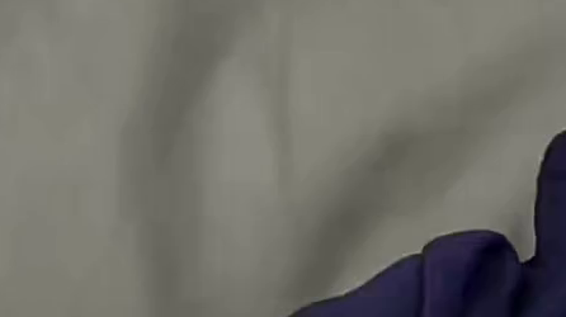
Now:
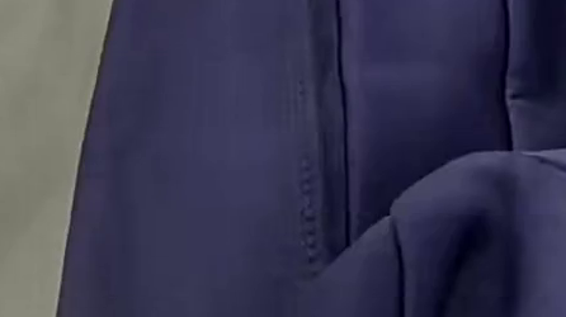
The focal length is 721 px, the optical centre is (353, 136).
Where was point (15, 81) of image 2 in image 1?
out of view
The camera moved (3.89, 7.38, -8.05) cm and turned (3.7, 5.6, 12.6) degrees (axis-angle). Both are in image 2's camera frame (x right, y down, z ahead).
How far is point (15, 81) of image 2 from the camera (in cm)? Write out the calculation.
In image 1: out of view, so can't triangulate
Depth by eye ≈ 16.4 cm
